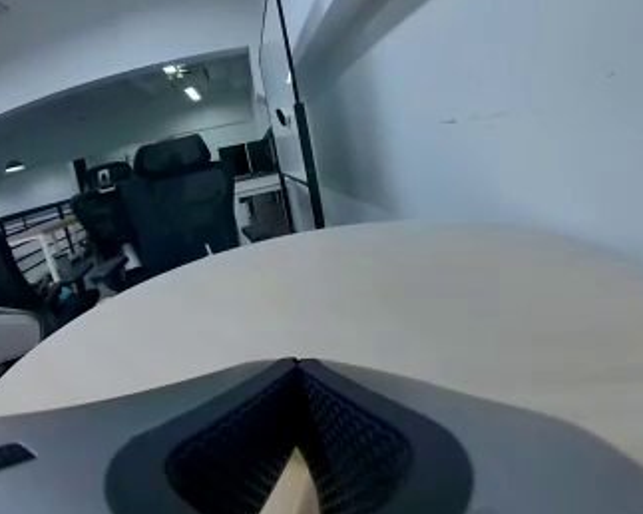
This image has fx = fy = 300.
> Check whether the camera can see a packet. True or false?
False.
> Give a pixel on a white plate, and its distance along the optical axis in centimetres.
No white plate visible.
